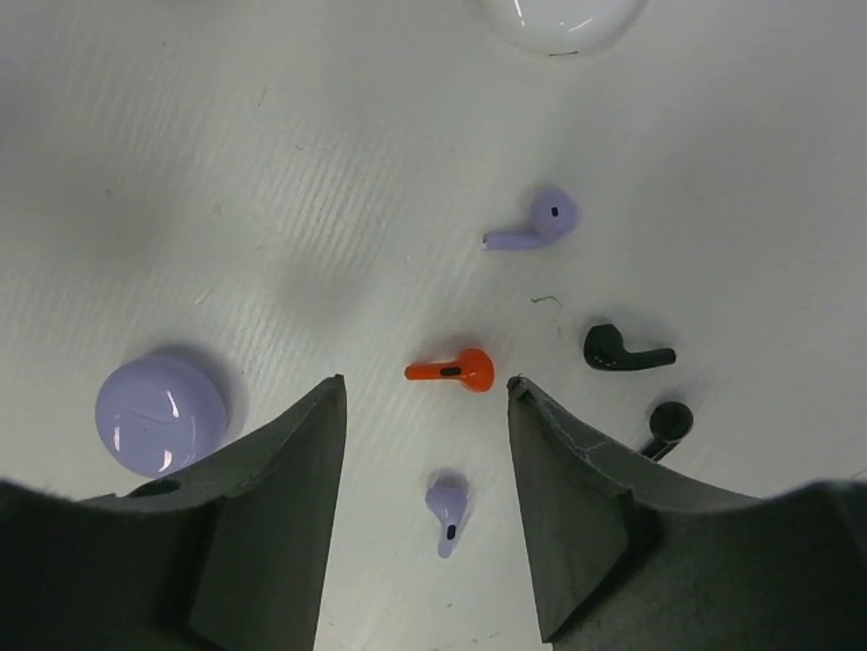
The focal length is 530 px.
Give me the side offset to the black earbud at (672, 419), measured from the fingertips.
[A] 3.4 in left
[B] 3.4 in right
[B] 3.4 in right
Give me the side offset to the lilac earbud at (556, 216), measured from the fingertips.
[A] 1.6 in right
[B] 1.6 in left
[A] 1.6 in right
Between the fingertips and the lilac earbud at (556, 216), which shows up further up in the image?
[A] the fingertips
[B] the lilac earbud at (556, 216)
[B] the lilac earbud at (556, 216)
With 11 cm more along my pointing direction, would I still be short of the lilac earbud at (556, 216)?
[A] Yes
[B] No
[B] No
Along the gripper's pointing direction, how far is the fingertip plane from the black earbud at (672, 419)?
0.4 in
